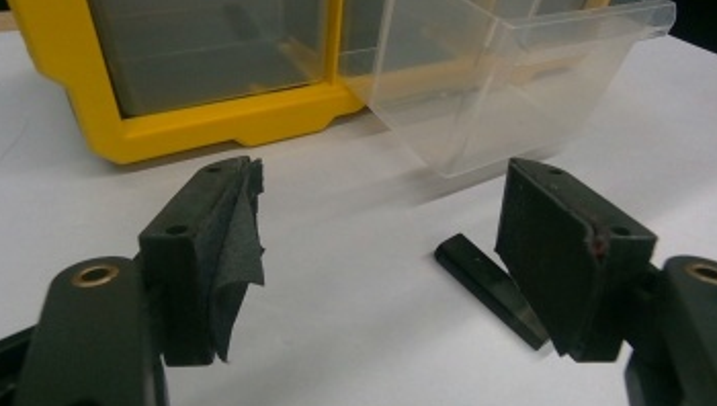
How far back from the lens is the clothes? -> I can't find the clothes in this picture.
